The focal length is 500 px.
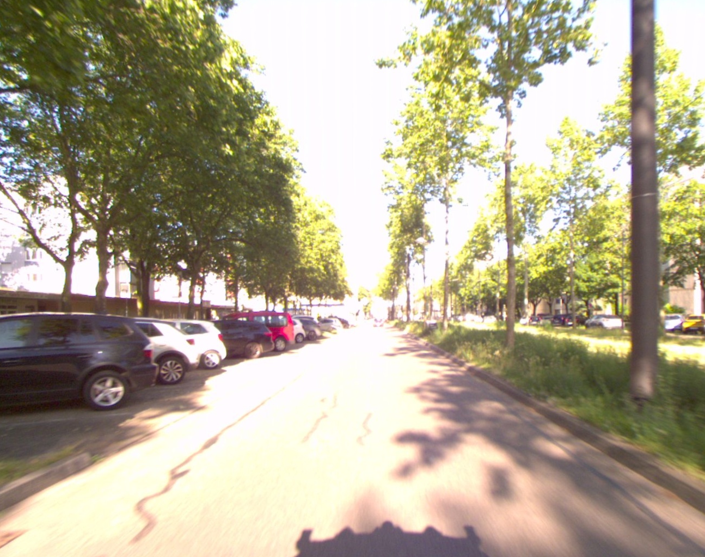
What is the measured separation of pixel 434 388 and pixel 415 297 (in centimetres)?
3945

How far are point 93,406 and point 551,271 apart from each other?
67698mm

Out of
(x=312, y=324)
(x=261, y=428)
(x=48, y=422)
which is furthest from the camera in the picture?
(x=312, y=324)

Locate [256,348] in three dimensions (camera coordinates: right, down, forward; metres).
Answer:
(-3.52, 2.62, 18.55)

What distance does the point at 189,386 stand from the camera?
12.0 m

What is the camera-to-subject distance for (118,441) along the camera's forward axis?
6.94 m

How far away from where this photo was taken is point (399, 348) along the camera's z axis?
23593 millimetres

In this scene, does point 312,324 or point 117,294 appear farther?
point 117,294

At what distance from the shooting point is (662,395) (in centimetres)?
570

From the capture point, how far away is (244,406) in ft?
31.1

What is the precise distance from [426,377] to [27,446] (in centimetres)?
886

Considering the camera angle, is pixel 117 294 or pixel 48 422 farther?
pixel 117 294

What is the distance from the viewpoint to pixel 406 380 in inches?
487

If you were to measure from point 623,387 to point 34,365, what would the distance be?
9.21m

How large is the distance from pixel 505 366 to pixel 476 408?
11.6ft

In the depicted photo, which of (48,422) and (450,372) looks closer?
(48,422)

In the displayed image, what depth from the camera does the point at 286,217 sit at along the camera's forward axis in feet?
110

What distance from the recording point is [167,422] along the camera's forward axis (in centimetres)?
818

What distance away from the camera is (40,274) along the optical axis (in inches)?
2492

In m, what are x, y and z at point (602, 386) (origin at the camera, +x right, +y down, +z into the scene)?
(3.90, 1.69, 7.41)

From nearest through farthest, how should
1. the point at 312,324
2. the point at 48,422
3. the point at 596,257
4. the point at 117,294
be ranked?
the point at 48,422
the point at 312,324
the point at 596,257
the point at 117,294

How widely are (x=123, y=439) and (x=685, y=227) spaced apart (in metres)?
46.5

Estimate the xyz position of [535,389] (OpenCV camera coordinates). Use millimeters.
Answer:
(3176, 1923, 8283)
